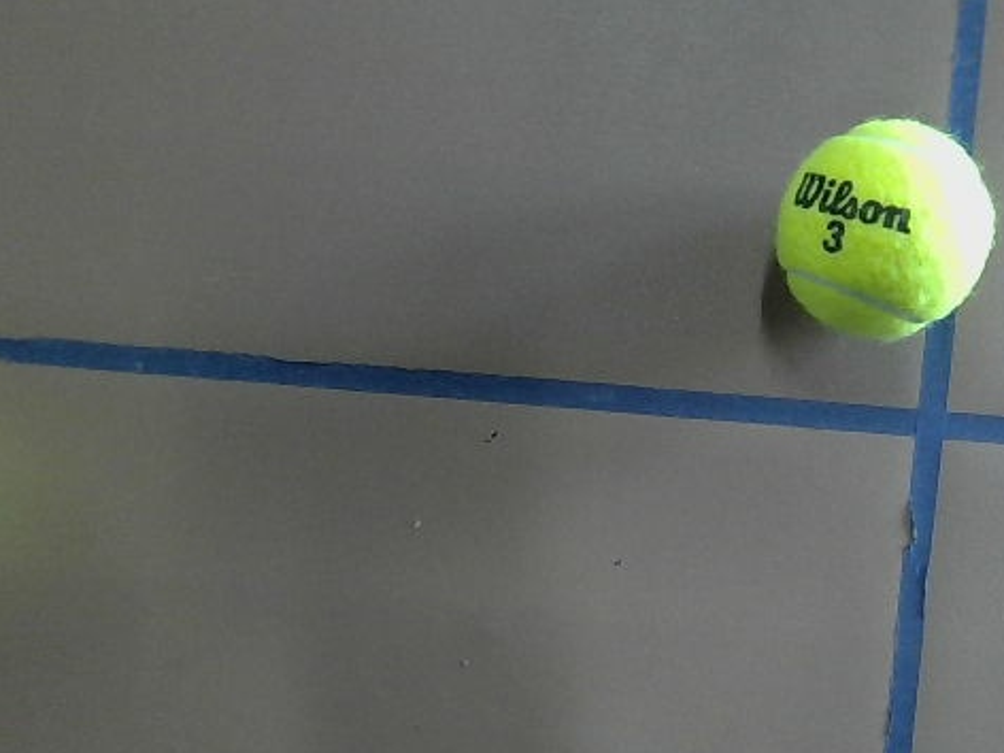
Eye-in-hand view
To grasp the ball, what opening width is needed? 0.065 m
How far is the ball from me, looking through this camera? 0.291 m
